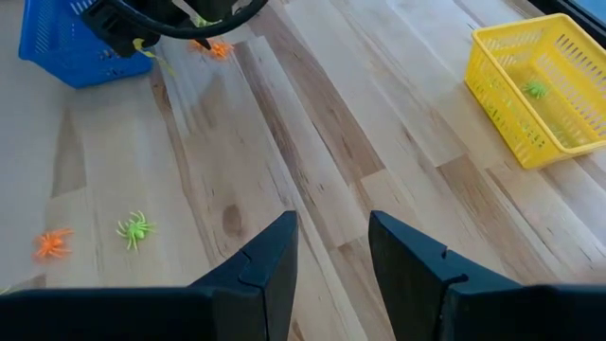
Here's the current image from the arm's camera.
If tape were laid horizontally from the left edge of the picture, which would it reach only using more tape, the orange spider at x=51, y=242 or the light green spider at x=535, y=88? The light green spider.
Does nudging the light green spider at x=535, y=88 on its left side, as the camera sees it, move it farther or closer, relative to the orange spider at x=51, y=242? Farther.
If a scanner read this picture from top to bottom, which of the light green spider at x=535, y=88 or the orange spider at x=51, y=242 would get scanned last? The orange spider.
